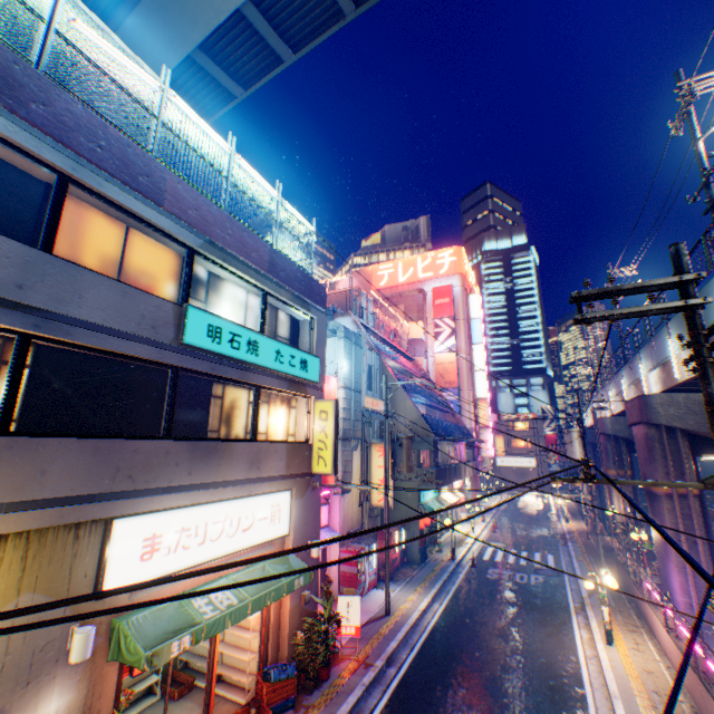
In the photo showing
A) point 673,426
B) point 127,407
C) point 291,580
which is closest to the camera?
point 127,407

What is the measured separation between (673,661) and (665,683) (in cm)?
88

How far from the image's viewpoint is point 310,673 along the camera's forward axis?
10359 millimetres

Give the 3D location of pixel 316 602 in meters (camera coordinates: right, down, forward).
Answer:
(-1.33, 8.04, 11.67)

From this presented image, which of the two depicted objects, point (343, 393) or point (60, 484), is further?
point (343, 393)

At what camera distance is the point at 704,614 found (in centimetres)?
1511

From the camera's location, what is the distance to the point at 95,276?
6.62 meters

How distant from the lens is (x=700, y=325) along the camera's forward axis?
5.60 m

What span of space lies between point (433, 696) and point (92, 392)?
12005 mm

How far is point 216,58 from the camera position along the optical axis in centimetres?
1717

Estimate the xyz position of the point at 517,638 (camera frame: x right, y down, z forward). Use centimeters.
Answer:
(595, 1046, 1326)

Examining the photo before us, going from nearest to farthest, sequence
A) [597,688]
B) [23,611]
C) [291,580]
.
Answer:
[23,611], [291,580], [597,688]

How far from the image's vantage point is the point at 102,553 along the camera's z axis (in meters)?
6.45

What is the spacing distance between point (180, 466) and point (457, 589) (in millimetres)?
16246

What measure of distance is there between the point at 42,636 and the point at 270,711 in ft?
19.6

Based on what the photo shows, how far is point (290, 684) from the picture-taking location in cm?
944

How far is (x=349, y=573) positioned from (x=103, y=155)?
56.6 ft

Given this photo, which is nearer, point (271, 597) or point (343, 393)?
point (271, 597)

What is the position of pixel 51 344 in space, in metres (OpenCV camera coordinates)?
(-5.48, -0.23, 6.41)

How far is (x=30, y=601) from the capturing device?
5.56 m

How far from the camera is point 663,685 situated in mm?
10367

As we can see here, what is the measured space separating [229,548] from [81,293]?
21.7 feet

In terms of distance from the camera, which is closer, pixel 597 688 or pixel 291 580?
pixel 291 580
